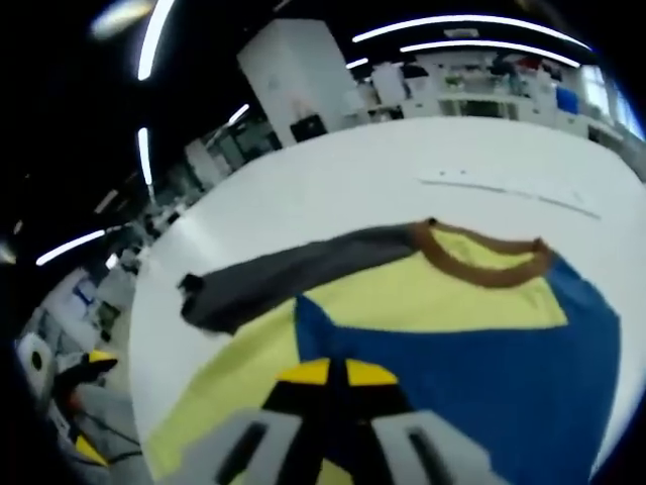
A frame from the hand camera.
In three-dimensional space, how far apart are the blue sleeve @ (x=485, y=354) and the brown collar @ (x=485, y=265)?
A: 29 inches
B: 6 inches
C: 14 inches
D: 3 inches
D
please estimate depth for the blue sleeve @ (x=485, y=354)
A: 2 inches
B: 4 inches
B
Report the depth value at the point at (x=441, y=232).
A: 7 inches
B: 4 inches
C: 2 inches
A
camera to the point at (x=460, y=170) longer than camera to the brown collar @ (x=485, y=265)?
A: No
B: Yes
B
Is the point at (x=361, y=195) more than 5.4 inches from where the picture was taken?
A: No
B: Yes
B
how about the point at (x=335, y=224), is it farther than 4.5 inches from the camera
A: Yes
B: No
A
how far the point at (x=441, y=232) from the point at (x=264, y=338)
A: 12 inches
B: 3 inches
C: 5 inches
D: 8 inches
D
